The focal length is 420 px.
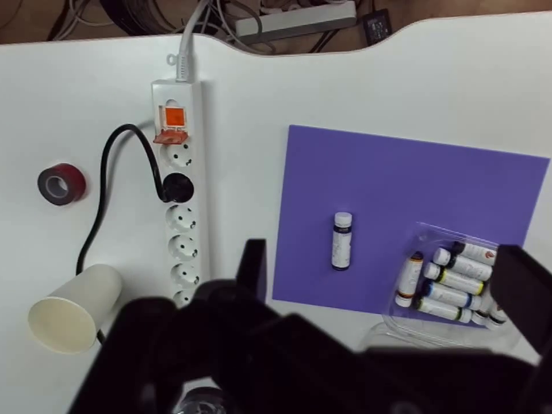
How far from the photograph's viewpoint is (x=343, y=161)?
533mm

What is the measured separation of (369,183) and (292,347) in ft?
1.54

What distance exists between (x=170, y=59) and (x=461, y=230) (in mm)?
424

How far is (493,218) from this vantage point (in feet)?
1.75

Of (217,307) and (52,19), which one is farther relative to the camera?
(52,19)

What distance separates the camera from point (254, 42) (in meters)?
1.14

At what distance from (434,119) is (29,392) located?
78.3 centimetres

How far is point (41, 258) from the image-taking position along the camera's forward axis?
2.115ft

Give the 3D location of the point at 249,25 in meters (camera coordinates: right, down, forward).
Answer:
(-0.068, -0.470, 1.098)

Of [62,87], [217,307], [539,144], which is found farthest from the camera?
[62,87]

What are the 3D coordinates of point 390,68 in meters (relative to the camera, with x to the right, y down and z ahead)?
(0.135, -0.164, 0.490)

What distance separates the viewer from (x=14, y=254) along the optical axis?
64.8 centimetres

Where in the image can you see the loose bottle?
(341, 248)

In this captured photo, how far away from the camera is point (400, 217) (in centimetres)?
54.9

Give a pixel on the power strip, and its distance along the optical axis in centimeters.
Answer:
(184, 233), 56.1 centimeters

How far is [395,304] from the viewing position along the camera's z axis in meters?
0.59

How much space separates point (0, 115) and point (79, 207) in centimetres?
15.0

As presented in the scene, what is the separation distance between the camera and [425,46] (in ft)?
1.56

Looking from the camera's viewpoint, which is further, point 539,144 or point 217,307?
point 539,144
